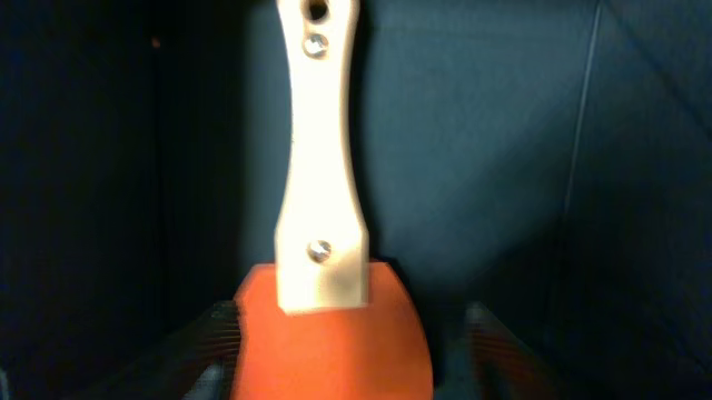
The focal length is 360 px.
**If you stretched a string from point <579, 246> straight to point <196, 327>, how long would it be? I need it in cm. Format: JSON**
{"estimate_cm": 14.5}

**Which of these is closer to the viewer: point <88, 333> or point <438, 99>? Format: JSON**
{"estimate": "point <88, 333>"}

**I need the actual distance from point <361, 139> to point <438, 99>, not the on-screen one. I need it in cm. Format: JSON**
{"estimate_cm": 3.5}

